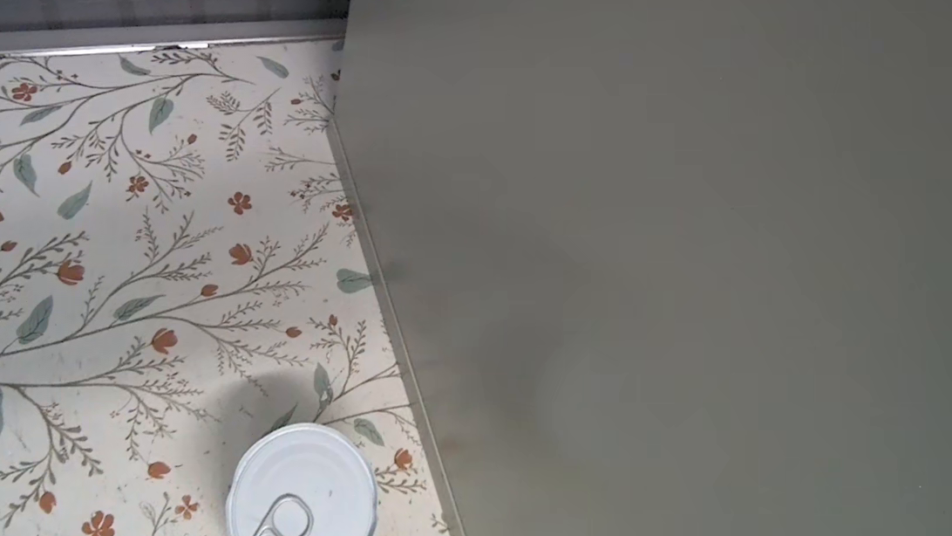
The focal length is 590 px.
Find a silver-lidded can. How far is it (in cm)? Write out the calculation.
Pixel: (305, 489)
Endpoints: (230, 488), (374, 529)
Apparent span = √((374 - 230)² + (529 - 488)²) = 150 px
Physical span ≈ 7.3 cm
Distance = focal length × physical span / apparent span = 590 × 7.3 / 150 = 28.7 cm
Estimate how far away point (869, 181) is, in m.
0.11
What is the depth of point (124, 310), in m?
0.37
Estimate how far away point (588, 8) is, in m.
0.17
